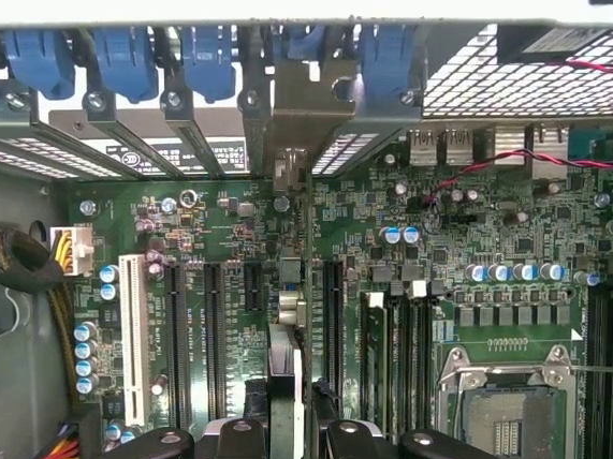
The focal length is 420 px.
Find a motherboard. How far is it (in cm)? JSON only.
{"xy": [437, 313], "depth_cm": 22.4}
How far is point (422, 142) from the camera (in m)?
0.201
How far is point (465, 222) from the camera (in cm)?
21.1
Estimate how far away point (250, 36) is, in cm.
10.1
